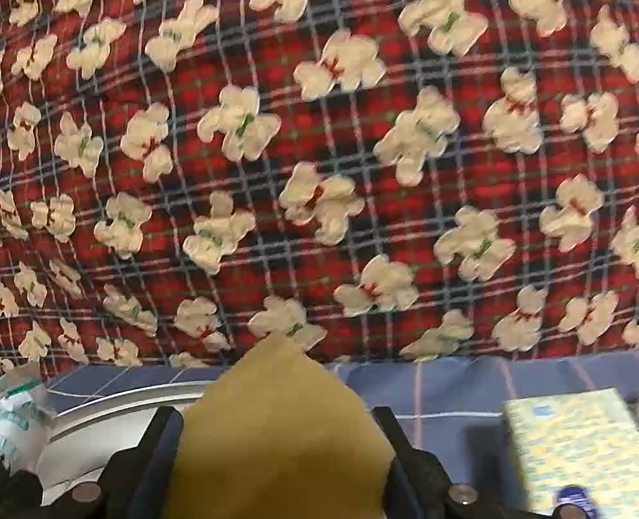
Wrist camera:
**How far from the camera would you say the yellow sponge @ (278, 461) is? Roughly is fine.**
8 cm.

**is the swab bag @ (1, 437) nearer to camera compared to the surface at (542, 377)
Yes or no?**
Yes.

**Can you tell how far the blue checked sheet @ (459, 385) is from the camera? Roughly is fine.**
34 cm.

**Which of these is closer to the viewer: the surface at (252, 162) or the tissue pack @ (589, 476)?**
The tissue pack @ (589, 476).

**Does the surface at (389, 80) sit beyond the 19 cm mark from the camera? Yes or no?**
Yes.

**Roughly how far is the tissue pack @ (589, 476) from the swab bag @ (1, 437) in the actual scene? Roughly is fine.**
28 cm.

